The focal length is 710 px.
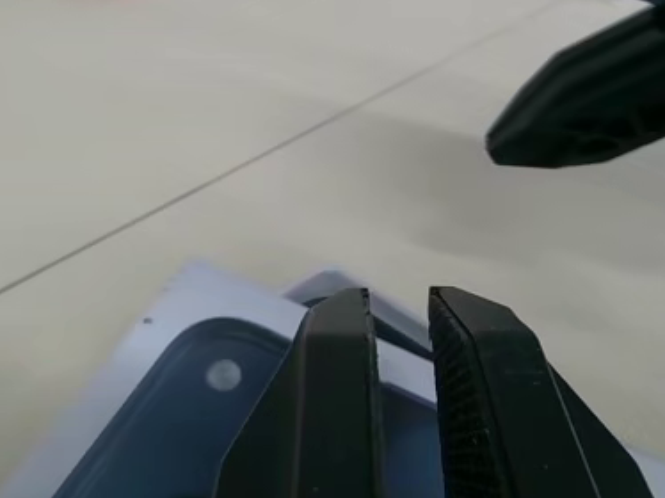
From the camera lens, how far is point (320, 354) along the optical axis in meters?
0.074

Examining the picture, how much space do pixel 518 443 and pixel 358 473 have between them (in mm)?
15

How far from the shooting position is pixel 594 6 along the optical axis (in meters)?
0.540

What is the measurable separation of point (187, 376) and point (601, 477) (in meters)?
0.084

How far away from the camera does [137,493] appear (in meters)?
0.114

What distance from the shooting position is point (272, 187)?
28.3cm

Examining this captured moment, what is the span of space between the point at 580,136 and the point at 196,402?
12.0 centimetres

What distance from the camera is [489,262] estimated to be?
9.84 inches

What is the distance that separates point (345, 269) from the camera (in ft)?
0.790

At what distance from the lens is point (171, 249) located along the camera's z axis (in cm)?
24.7

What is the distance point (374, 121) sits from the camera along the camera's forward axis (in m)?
0.336

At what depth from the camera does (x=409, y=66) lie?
1.295ft

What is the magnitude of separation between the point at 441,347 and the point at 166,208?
0.639ft

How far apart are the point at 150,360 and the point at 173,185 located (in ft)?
0.524

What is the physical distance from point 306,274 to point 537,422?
17.6 centimetres

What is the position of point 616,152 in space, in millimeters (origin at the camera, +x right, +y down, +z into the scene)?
(76, -26, 188)

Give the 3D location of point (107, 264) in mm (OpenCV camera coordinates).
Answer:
(-76, 5, 238)

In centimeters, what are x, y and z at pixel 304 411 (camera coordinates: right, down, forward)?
(-0.3, 1.5, 6.6)
